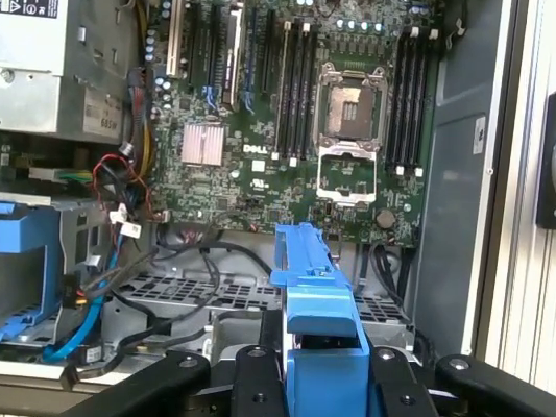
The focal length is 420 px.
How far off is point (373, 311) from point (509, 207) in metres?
0.220

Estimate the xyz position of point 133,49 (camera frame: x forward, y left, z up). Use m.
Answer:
(0.435, 0.155, 0.170)

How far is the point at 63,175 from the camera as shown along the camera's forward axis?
1.272 ft

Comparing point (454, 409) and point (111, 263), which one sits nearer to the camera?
point (454, 409)

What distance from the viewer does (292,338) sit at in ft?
0.374

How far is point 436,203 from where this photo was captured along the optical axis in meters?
0.432

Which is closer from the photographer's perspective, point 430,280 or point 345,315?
point 345,315

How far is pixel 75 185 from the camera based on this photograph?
0.406m

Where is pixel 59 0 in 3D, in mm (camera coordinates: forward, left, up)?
(308, 166, 159)

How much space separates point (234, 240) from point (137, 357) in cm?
16.5

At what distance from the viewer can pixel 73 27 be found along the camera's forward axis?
1.051ft

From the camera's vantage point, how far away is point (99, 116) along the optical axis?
38.3cm

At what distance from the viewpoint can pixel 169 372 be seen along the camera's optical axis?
4.03 inches

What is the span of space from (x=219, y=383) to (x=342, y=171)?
0.375 m

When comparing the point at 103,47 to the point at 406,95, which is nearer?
the point at 103,47

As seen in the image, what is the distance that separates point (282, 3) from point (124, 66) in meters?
0.183

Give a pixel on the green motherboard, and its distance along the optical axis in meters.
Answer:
(297, 100), 0.454 meters

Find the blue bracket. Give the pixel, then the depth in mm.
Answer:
(318,354), 108 mm

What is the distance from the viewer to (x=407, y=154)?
45.8cm
